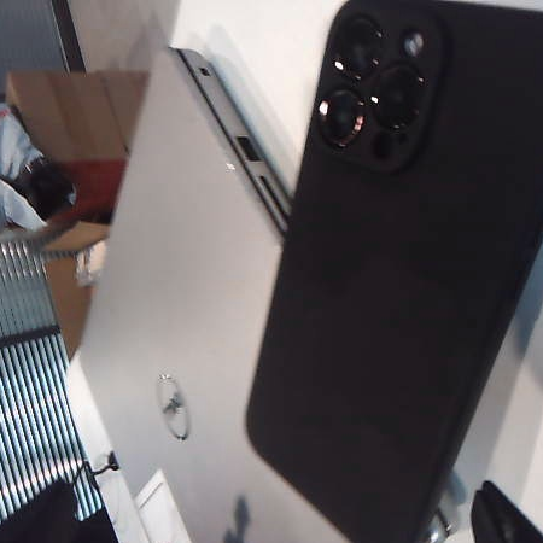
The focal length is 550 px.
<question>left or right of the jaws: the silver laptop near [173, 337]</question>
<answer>Left, judging by the image.</answer>
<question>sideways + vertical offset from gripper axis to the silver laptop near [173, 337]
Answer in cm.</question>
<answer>Shift 7.9 centimetres left and 9.6 centimetres down.</answer>
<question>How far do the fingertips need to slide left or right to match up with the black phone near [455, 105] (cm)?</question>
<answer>Best guess: 4.0 centimetres right.</answer>
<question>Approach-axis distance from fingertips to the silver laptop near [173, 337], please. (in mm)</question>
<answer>The silver laptop near [173, 337] is 174 millimetres ahead.</answer>
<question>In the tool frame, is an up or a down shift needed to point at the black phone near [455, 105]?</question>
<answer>Go up.</answer>
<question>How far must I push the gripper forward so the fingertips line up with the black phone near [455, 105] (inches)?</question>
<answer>3.3 inches.</answer>
